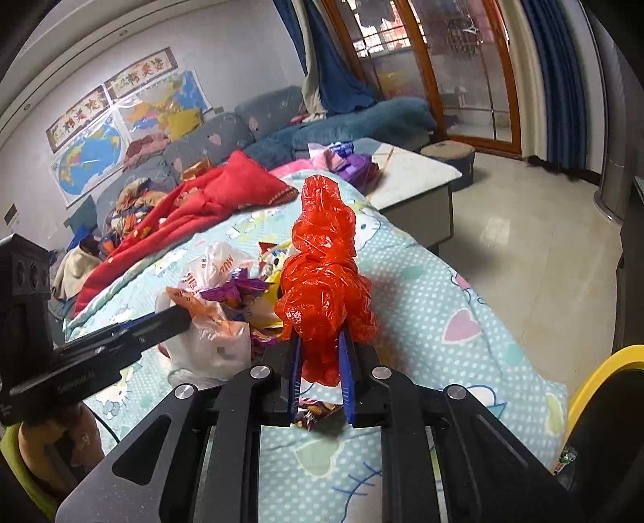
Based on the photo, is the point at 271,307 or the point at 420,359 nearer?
the point at 420,359

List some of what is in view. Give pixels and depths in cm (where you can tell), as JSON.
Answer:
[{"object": "yellow-rimmed bin", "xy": [596, 386]}, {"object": "crumpled red plastic bag", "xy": [322, 262], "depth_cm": 14.6}, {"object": "brown wrapper", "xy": [314, 410], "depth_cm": 13.3}]

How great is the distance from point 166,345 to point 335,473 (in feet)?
0.452

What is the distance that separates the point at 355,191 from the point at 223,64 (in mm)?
3149

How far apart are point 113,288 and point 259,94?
3021 mm

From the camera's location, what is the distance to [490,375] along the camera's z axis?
0.388 ft

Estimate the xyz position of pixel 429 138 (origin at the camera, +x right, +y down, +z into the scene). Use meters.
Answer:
(0.990, -1.134, 1.874)

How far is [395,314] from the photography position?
0.183 meters

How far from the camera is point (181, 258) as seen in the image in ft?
1.396

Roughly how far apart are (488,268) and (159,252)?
108.4 cm

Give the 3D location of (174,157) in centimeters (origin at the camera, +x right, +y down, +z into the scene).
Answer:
(-147.7, -108.0, 201.6)

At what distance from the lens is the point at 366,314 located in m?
0.127

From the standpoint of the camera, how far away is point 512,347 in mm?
130

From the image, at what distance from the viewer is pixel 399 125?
1513 millimetres

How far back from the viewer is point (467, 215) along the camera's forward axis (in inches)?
42.34

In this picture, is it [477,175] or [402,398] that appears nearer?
[402,398]

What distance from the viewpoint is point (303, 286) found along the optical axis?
0.116 meters

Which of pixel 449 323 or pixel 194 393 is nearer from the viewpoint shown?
pixel 194 393
